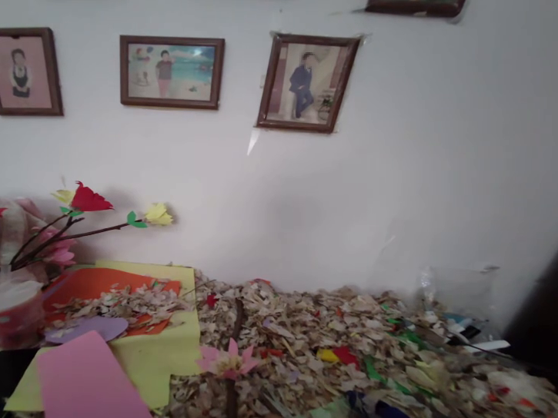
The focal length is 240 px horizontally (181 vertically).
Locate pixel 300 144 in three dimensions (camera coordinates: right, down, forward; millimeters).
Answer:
(39, -176, 555)

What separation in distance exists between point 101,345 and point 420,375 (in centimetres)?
51.1

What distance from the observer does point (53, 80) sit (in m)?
0.429

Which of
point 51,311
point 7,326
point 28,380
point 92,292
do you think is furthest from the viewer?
point 92,292

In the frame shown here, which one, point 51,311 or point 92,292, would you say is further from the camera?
point 92,292

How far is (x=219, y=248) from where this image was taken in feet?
1.914

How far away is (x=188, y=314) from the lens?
1.482 feet

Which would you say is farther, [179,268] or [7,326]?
[179,268]

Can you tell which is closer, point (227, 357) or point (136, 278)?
point (227, 357)

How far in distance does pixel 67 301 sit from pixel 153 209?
0.317 metres

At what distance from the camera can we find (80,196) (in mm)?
386

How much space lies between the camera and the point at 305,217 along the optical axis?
23.56 inches

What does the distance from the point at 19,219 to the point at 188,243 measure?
35.2cm

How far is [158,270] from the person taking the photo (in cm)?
54.8

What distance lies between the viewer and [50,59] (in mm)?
420

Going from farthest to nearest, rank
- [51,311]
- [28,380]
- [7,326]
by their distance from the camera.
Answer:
[51,311], [7,326], [28,380]

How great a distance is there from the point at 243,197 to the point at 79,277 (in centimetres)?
47.2

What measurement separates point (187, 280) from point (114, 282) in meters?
0.175

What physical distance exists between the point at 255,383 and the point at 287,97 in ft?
2.151

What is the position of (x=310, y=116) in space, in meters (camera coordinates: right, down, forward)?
(0.053, -0.237, 0.529)

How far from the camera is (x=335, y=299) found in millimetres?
634

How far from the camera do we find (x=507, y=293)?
0.689m

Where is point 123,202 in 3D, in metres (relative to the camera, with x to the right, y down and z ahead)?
(-0.368, -0.023, 0.519)
